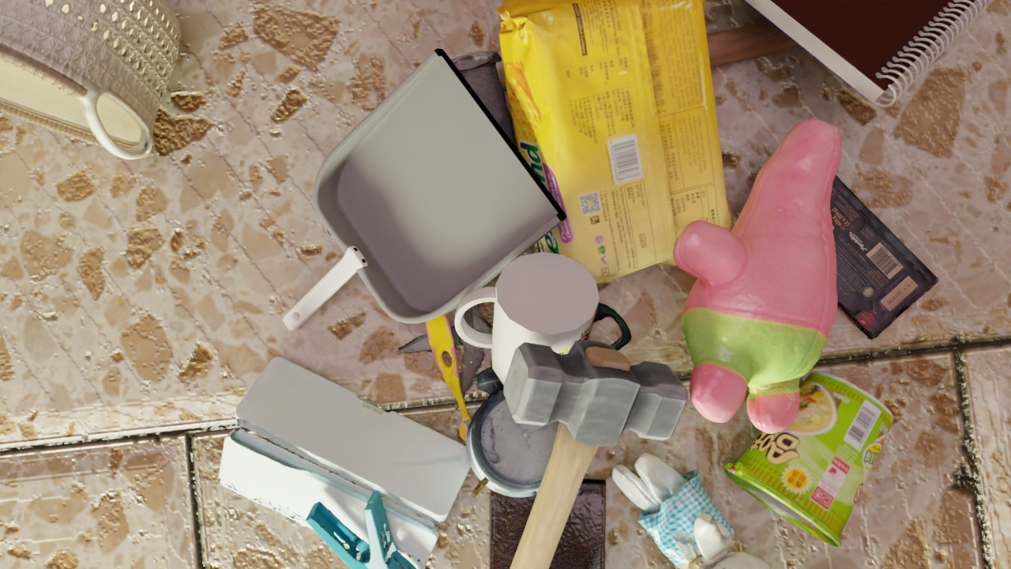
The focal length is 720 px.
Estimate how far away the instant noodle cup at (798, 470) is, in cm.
57.2
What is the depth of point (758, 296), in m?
0.49
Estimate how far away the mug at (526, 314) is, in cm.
55.7
